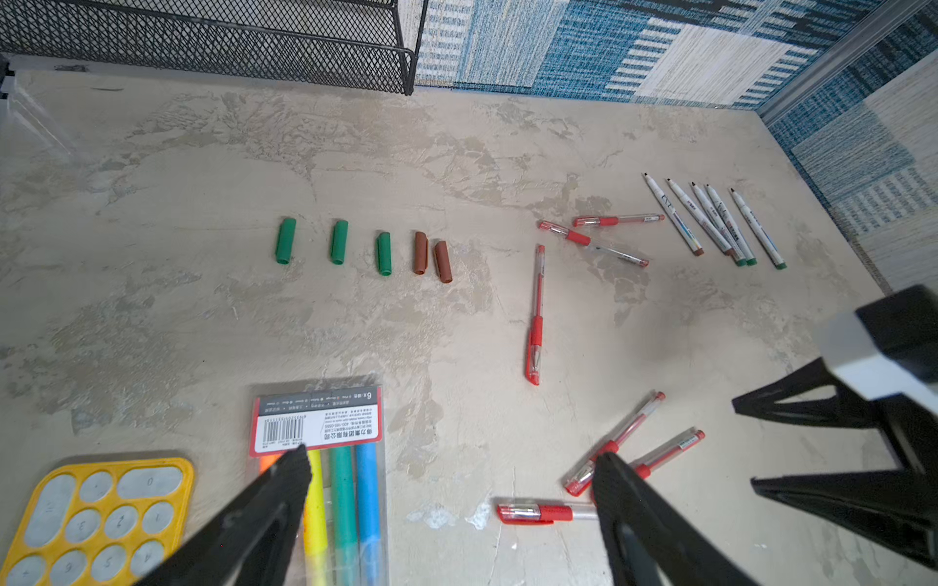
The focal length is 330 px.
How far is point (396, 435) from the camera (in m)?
0.270
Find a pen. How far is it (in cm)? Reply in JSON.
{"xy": [578, 483], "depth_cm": 28.4}
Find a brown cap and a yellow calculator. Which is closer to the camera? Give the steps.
Brown cap: at (441, 253), depth ≈ 34.0 cm
Yellow calculator: at (102, 523), depth ≈ 20.2 cm
Depths: 20.2 < 34.0
Closer to the camera: yellow calculator
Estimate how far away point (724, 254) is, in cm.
46.1
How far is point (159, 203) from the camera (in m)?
0.299
